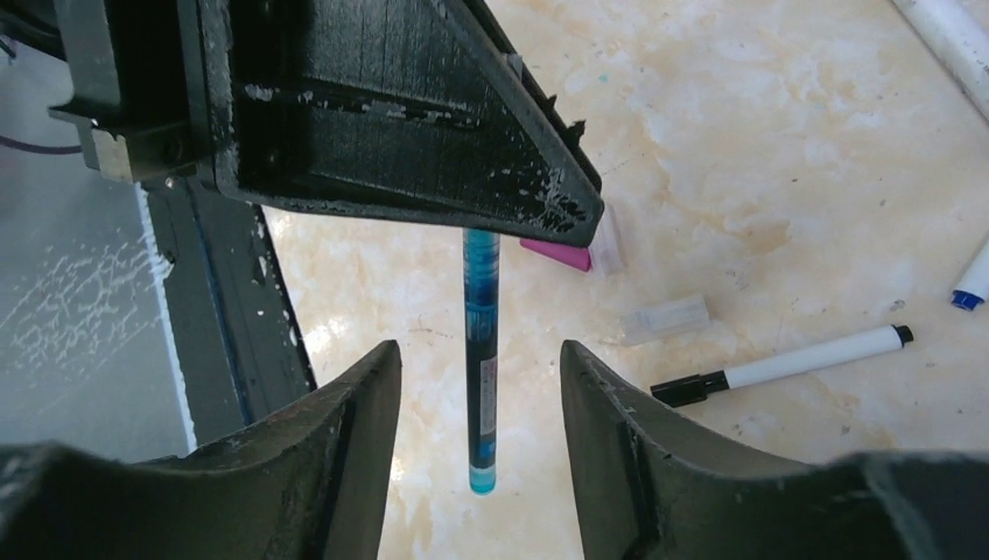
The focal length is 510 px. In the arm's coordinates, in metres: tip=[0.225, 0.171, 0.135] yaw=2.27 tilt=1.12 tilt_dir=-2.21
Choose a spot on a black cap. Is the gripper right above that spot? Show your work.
Black cap: at (681, 391)
Going straight down, the gripper lands at: (481, 353)
Gap right in the image ≈ 0.046 m
Gap up in the image ≈ -0.011 m
Image right, in the arm's axes = (cos(yaw), sin(yaw)) = (cos(2.27), sin(2.27)) = (-0.644, 0.765)
Image up, in the arm's axes = (-sin(yaw), cos(yaw)) = (-0.765, -0.644)
Move = gap right · image right + gap up · image up = 0.046 · (-0.644, 0.765) + (-0.011) · (-0.765, -0.644) = (-0.021, 0.042) m
Target = tip + move = (0.225, 0.171) + (-0.021, 0.042) = (0.204, 0.213) m
Length of the move = √((-0.021)² + 0.042²) = 0.047 m
Lined up (within 0.02 m)? 0.047 ≥ 0.02, so no
